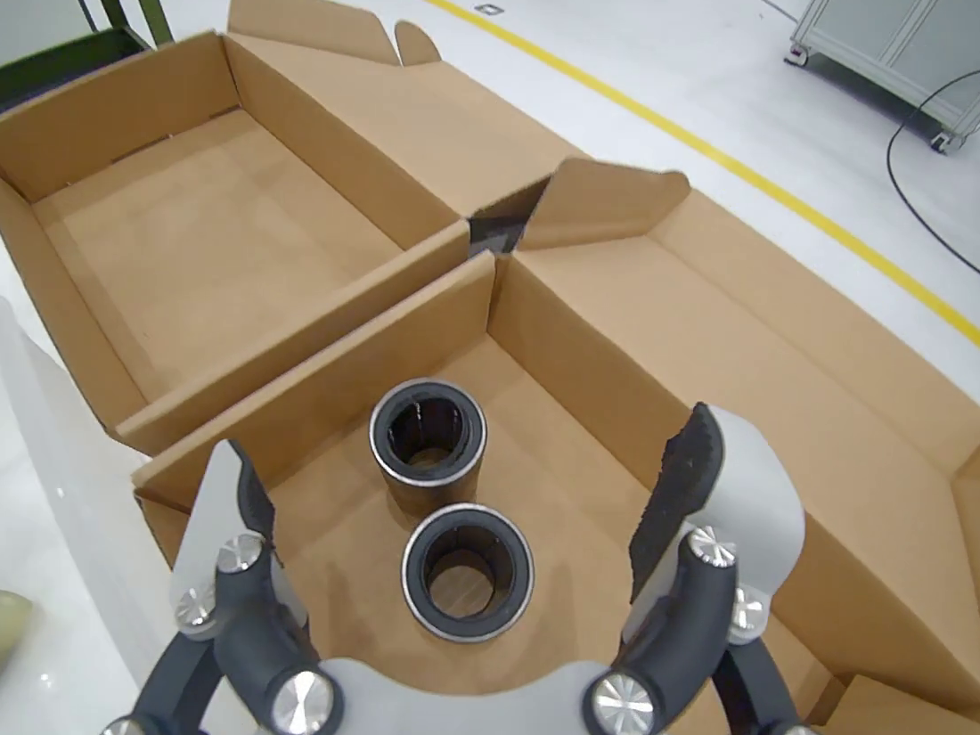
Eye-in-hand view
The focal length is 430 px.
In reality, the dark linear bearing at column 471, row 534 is 5 centimetres wide.
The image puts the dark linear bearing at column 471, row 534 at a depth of 18 centimetres.
